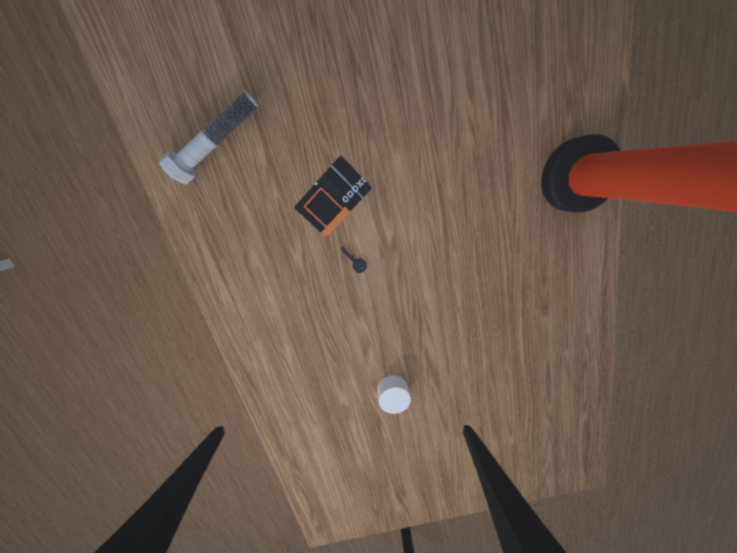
<question>Say the depth of the cap @ <393, 394>. Answer in a sentence.</question>
<answer>I'd say 0.427 m.</answer>
<question>Give me the depth of point <229, 201>. Tell me briefly.</question>
<answer>Estimated at 0.357 m.</answer>
<question>Judging from the image, how far is the bolt @ <207, 139> from the cap @ <393, 394>? Answer in a sentence.</question>
<answer>It comes to 0.399 m.</answer>
<question>what depth is the key @ <356, 263> at
Tell me briefly.</question>
<answer>0.387 m, roughly.</answer>
<question>From where the camera stands, is the card @ <333, 196> or point <14, 209> closer? Answer in a sentence.</question>
<answer>The card @ <333, 196> is the nearer one.</answer>
<question>How do point <134, 237> and the bolt @ <207, 139> compare, which is closer to the camera? Answer in a sentence.</question>
<answer>The bolt @ <207, 139> is nearer.</answer>
<question>How distant is the key @ <356, 263> from the card @ <333, 196>? Answer in a sentence.</question>
<answer>They're about 0.090 m apart.</answer>
